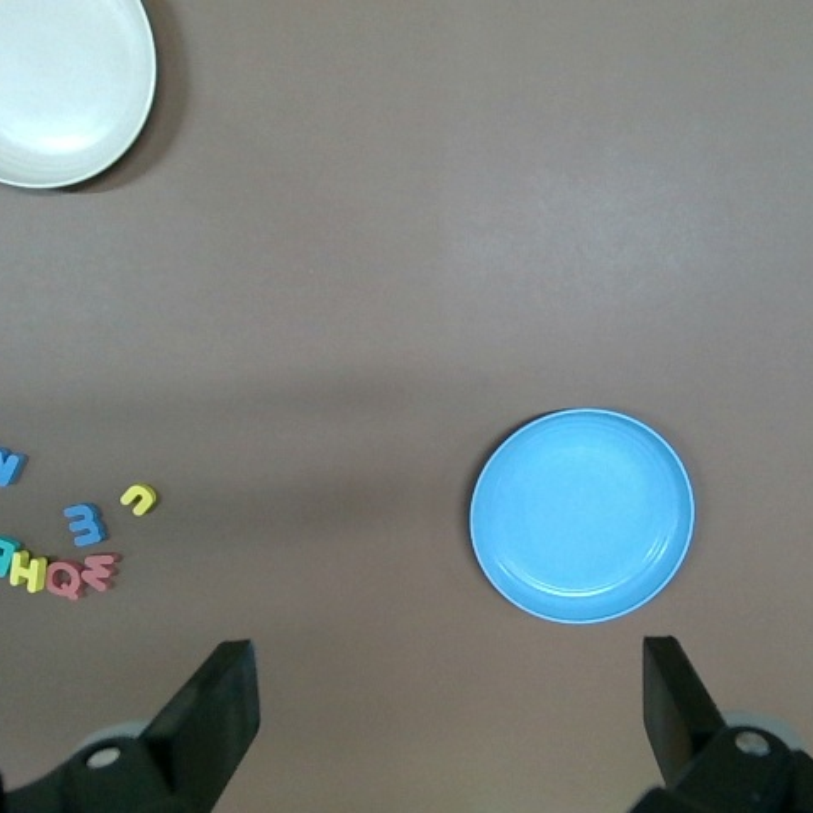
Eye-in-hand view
finger-to-blue plate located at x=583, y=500 gap: 43.7 centimeters
